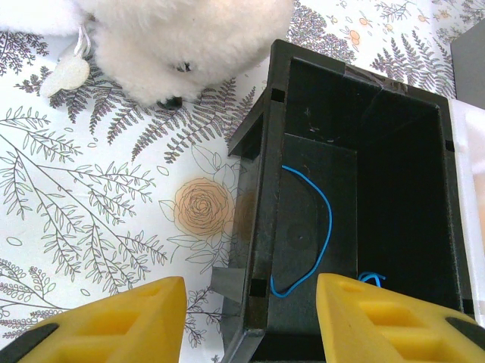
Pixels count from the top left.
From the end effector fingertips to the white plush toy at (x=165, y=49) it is 5in.
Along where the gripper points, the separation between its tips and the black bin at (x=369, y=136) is 6in.
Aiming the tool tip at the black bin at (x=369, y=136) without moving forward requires 4in right and 0in up.
